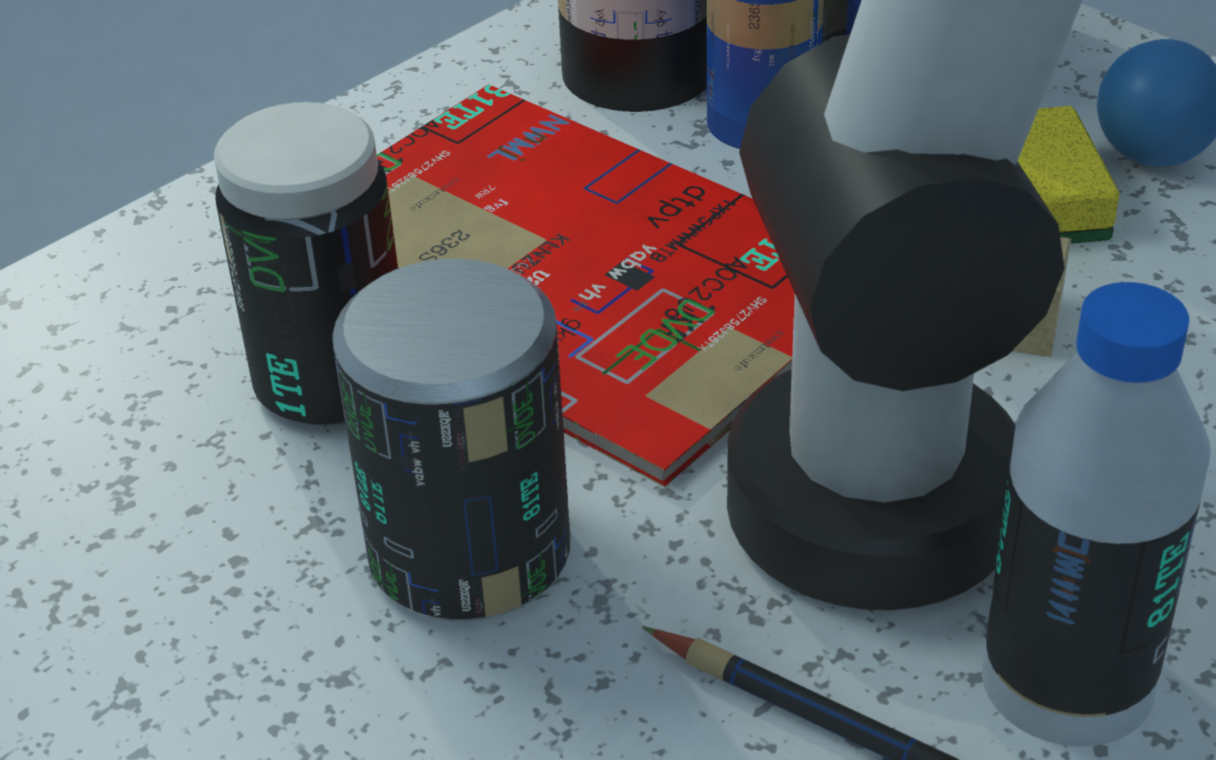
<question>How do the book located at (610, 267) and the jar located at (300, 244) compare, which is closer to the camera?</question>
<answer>The jar.</answer>
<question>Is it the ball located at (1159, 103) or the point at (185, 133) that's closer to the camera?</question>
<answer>The closer one is the ball located at (1159, 103).</answer>
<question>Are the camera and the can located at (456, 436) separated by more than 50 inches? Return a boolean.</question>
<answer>false</answer>
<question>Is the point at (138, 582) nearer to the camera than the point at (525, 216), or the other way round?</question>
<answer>The nearer one is the point at (138, 582).</answer>
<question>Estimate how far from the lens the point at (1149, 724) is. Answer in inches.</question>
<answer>It's 25.1 inches away.</answer>
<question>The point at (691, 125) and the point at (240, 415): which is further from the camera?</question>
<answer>The more distant is the point at (691, 125).</answer>
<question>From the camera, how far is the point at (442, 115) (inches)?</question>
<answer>The depth is 36.1 inches.</answer>
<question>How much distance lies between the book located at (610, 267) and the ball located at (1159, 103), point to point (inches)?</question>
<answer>9.9 inches</answer>
